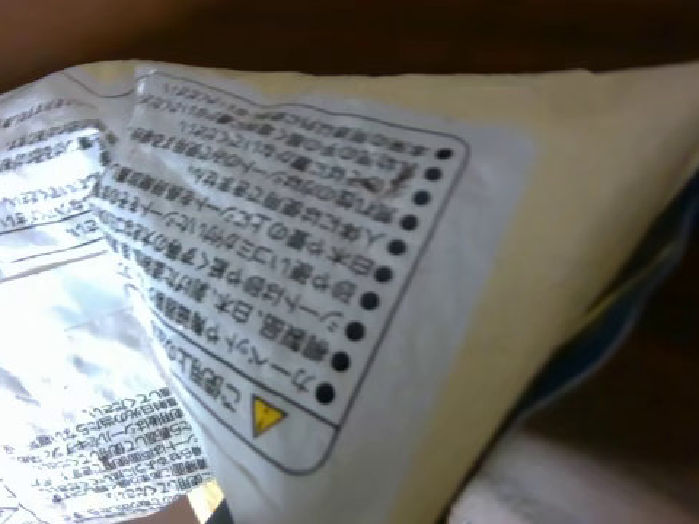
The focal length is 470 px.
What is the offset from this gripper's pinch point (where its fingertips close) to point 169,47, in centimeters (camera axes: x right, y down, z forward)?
(-3.1, -8.3, 0.8)

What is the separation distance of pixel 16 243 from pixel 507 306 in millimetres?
88

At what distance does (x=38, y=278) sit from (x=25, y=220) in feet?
0.038

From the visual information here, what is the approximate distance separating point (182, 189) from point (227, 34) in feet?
0.136

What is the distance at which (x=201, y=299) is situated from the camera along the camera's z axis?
65 millimetres

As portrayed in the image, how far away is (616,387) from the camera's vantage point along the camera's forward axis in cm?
8.0

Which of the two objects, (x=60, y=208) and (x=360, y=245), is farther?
(x=60, y=208)

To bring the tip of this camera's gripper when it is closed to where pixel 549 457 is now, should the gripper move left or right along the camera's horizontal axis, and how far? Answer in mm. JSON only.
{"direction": "right", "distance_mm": 45}

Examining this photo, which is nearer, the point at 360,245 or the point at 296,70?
the point at 360,245

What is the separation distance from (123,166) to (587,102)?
0.072 meters

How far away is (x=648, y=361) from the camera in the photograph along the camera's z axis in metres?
0.077

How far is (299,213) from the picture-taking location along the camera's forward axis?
0.066 metres

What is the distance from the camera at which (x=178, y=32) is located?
100 mm

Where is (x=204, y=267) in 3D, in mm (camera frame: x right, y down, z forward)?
(-21, 1, 66)

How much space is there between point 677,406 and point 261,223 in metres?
0.069

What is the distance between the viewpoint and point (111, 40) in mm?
110

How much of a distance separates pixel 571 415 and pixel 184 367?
65 millimetres

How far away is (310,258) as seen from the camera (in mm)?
63

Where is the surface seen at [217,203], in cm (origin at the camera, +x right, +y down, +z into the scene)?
(-2.0, -0.9, 7.0)

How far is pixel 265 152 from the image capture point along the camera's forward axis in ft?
0.237

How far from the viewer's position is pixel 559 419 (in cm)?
8.6

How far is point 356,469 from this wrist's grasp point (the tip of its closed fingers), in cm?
3.9

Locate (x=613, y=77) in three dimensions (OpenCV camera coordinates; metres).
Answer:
(0.035, -0.025, 0.066)
